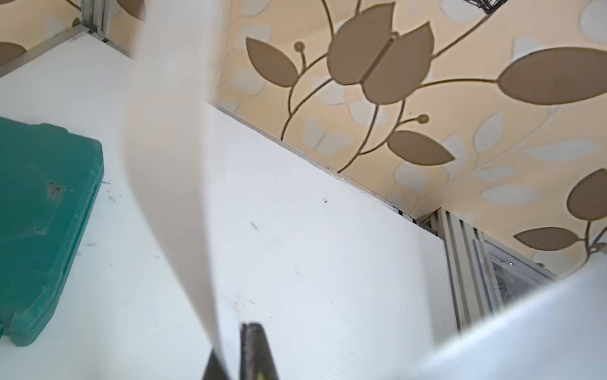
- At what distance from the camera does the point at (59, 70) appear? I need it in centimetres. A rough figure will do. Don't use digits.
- forty-two centimetres
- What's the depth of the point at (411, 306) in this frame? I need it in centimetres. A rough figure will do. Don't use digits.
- fifty-two centimetres
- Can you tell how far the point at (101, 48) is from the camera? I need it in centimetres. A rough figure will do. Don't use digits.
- forty-nine centimetres
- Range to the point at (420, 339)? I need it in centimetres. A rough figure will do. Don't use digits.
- forty-nine centimetres
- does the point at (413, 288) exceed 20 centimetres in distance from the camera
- yes
